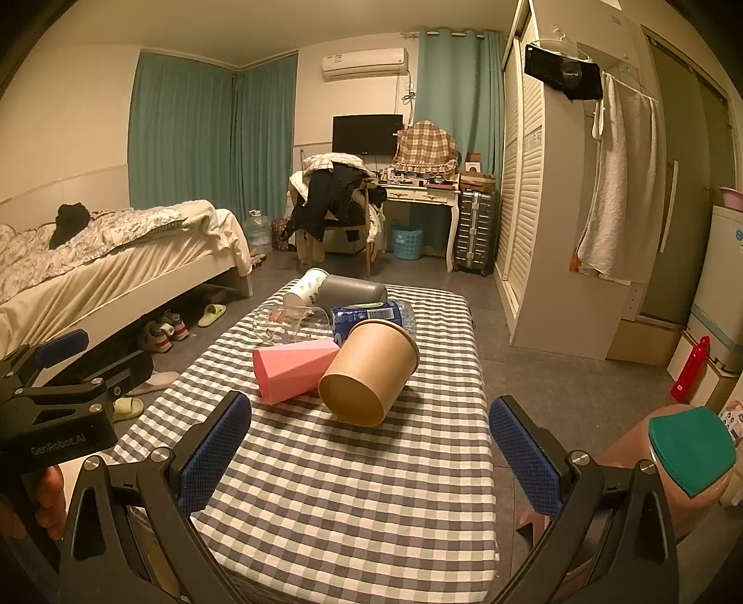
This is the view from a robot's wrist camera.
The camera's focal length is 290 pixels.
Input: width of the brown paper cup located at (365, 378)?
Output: approx. 74 mm
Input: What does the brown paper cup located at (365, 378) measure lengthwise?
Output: approx. 119 mm
